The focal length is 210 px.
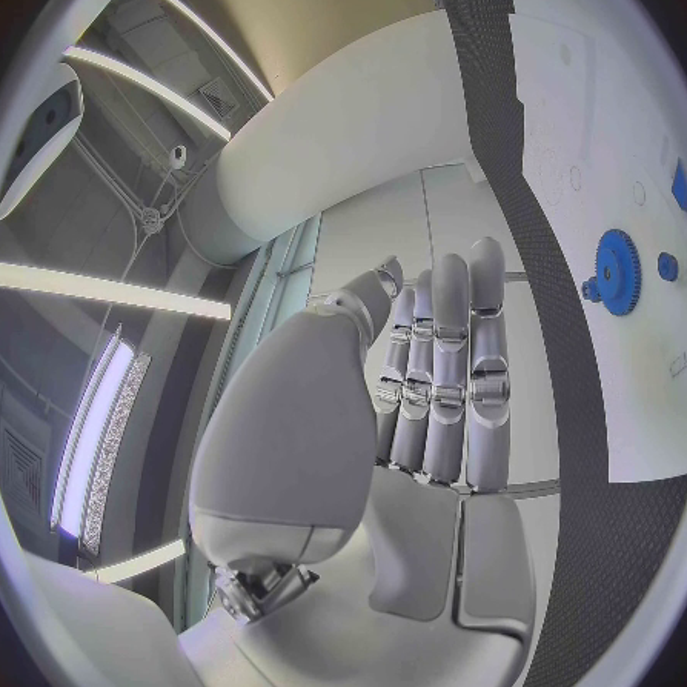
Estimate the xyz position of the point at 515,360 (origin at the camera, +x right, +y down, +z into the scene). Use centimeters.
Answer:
(85.9, 6.7, 81.9)

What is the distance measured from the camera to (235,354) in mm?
1491

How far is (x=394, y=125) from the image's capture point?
873mm

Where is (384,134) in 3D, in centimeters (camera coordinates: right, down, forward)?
(22.5, -93.8, 92.2)

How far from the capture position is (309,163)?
110.4 cm

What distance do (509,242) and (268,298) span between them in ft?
6.30

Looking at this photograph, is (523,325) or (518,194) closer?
(518,194)

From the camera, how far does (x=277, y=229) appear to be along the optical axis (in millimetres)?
1503

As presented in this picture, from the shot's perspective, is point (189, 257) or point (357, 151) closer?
point (357, 151)

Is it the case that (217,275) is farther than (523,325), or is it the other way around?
(217,275)

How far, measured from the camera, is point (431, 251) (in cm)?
119.6

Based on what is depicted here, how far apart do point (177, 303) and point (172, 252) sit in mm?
839

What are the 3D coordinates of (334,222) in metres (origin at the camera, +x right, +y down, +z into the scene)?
(-0.087, -0.884, 1.761)

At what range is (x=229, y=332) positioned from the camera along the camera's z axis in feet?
4.72

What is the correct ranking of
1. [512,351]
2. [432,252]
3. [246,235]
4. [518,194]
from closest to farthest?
[518,194] → [512,351] → [432,252] → [246,235]

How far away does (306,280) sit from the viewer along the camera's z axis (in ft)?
5.62

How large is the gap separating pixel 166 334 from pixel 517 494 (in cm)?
236.3

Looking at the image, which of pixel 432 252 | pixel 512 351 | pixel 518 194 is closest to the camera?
pixel 518 194

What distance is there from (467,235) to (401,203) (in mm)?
595

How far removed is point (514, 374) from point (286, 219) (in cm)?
165.8

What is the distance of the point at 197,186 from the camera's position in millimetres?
1303

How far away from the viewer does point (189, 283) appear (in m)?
1.57

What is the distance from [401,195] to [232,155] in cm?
132.6
